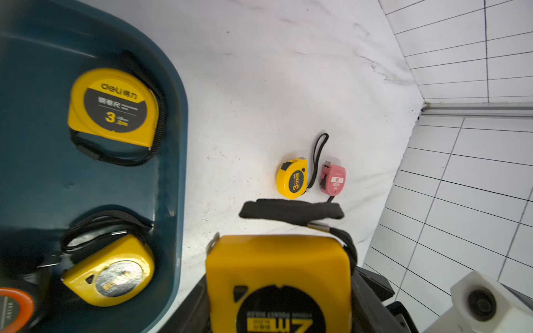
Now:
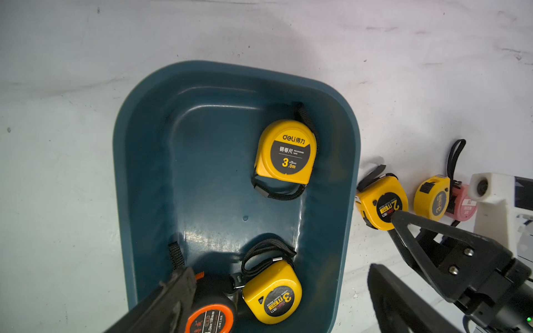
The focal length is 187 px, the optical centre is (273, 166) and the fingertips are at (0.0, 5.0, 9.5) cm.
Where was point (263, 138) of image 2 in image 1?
[74, 85]
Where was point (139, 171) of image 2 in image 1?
out of view
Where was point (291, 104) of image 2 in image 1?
[123, 53]
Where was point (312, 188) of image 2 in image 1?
[164, 154]
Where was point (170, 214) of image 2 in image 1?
out of view
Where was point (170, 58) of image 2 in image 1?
out of view
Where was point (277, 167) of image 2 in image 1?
[98, 122]
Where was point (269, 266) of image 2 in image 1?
[104, 241]
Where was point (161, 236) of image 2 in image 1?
out of view
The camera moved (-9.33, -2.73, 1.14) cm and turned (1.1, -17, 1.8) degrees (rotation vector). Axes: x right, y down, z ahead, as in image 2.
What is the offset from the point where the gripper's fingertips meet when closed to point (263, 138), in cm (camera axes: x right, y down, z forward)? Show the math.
In image 1: (74, 85)
Lens distortion: small
Without the rotation = (74, 85) rotated by (-1.1, 17, -1.8) degrees = (165, 110)
Parallax in x = 165 − 263 = -98 px
Pixels from centre = 165 − 273 = -108 px
Depth = (focal length × move right − pixels from centre × move ahead) / parallax = (187 × (-9.33) − (-108) × 1.14) / (-98) = (-1744.71 − (-123.12)) / (-98) = -1621.59 / (-98) = 16.5 cm
Right of the camera ≈ -0.9 cm
Down from the camera ≈ -2.3 cm
From the fingertips = (right, down, depth) − fingertips = (-0.9, -2.3, 16.5) − (0.0, 5.0, 9.5) = (-0.9, -7.3, 7.0) cm
Would closing now pinch that exact spot? no
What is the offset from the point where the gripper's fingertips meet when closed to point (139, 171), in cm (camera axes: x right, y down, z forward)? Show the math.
In image 1: out of view, so can't triangulate
Depth by eye ≈ 11.8 cm
Right of the camera = (x − centre x) × depth / focal length = (139 − 273) × 11.8 / 187 = -8.5 cm
Down from the camera = (y − centre y) × depth / focal length = (171 − 166) × 11.8 / 187 = 0.3 cm
From the fingertips = (right, down, depth) − fingertips = (-8.5, 0.3, 11.8) − (0.0, 5.0, 9.5) = (-8.5, -4.7, 2.3) cm
Would closing now pinch that exact spot? no
